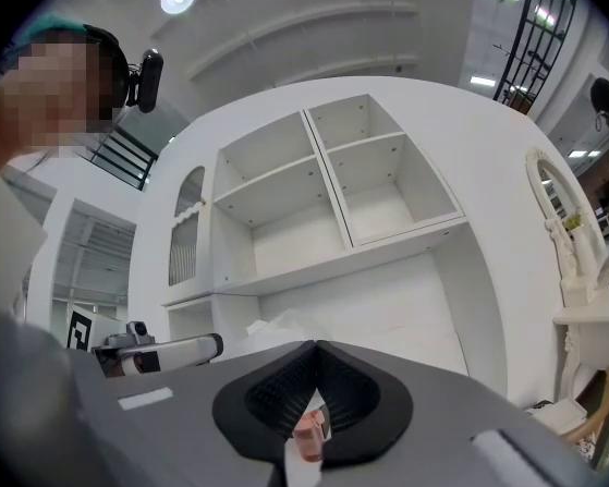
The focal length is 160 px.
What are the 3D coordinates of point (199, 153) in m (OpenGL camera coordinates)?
(-0.950, 0.820, -1.288)

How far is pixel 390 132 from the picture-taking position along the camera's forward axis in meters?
0.494

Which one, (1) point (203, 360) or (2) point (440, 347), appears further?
(2) point (440, 347)

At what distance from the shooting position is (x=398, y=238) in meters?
0.325

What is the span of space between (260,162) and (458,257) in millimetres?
902

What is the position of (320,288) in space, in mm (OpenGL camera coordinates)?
(58, -162, -580)

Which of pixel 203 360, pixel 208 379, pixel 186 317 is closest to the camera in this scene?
pixel 208 379

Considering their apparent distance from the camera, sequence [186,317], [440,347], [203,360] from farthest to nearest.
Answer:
[186,317]
[440,347]
[203,360]

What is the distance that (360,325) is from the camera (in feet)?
1.629

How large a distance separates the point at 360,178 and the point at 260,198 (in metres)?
0.378

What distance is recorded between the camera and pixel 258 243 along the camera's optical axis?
73.7cm

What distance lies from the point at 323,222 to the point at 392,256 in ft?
1.019

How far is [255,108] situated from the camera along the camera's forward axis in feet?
4.126

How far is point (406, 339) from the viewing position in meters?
0.430

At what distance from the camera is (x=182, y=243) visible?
1.788ft

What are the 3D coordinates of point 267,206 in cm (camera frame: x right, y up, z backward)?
(-14.8, 14.7, -64.8)

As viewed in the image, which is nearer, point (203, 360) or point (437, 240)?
point (203, 360)

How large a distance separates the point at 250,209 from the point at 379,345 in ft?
2.254

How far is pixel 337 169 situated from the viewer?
53.0 centimetres

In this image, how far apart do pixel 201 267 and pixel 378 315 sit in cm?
59.0

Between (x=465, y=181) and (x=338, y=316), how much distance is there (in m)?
0.803

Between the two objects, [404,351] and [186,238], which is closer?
[404,351]

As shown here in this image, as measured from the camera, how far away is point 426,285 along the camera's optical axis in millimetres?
462
